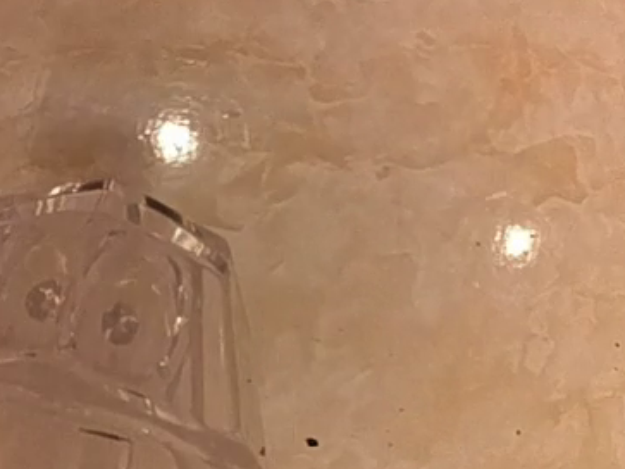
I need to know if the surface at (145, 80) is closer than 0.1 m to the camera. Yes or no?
no
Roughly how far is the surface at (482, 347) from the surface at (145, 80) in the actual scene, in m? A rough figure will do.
The segment joining the surface at (482, 347) and the surface at (145, 80) has a length of 0.17 m.
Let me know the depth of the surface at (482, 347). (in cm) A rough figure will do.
The z-distance from the camera to the surface at (482, 347) is 24 cm.
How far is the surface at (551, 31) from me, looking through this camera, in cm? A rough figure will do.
Seen from the camera, the surface at (551, 31) lies at a depth of 24 cm.
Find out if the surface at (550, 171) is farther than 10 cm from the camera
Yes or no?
yes
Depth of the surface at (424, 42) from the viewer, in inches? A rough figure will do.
Measured from the camera, the surface at (424, 42) is 9 in away.
